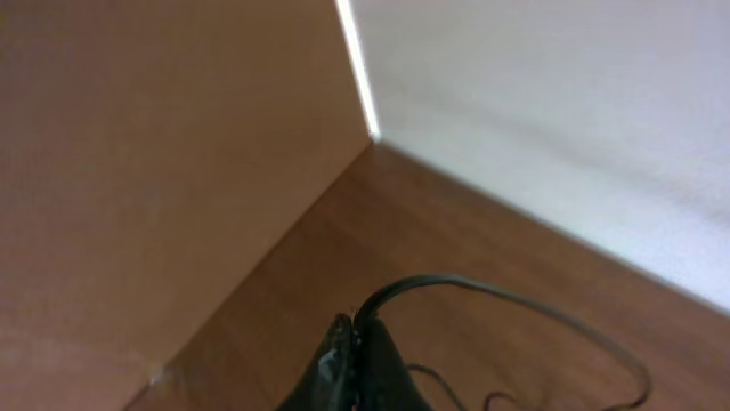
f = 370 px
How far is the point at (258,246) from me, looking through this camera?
497mm
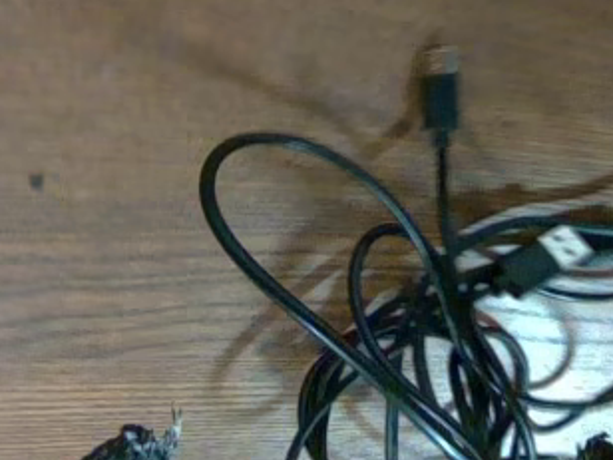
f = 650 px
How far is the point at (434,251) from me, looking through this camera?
200mm
